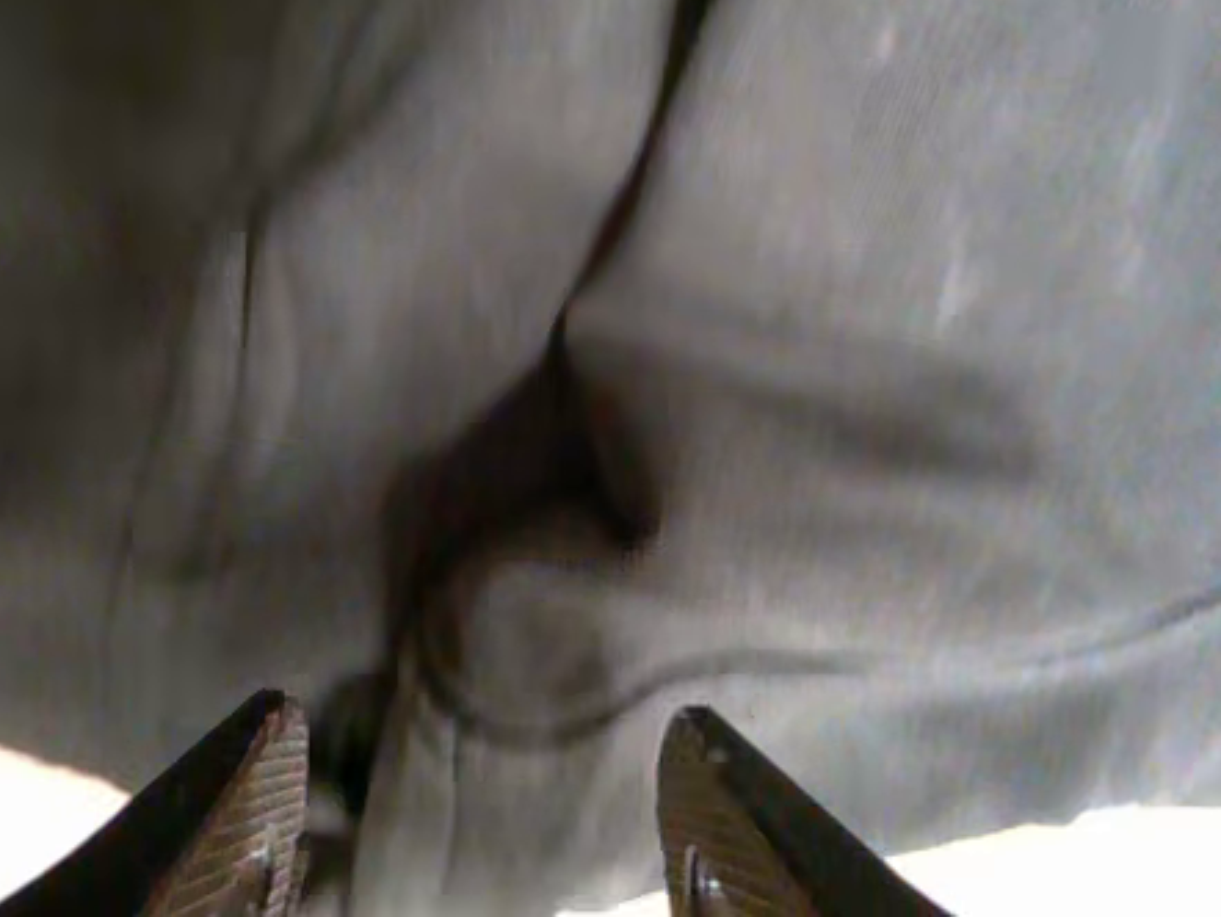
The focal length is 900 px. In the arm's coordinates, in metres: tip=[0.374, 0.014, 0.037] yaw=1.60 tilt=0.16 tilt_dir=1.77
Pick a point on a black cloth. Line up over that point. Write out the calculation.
Black cloth: at (515, 611)
Spot straight below the gripper: (440, 542)
Gap right in the picture ≈ 0.011 m
Gap up in the picture ≈ -0.009 m
Picture right, in the arm's axes = (cos(yaw), sin(yaw)) = (cos(1.60), sin(1.60)) = (-0.029, 1.000)
Picture up, in the arm's axes = (-sin(yaw), cos(yaw)) = (-1.000, -0.029)
Move = gap right × picture right + gap up × picture up = 0.011 × (-0.029, 1.000) + (-0.009) × (-1.000, -0.029) = (0.009, 0.011) m
Target = tip + move = (0.374, 0.014) + (0.009, 0.011) = (0.383, 0.025) m
Length of the move = √(0.009² + 0.011²) = 0.014 m
Already lined up (within 0.02 m)? 0.014 < 0.02, so yes
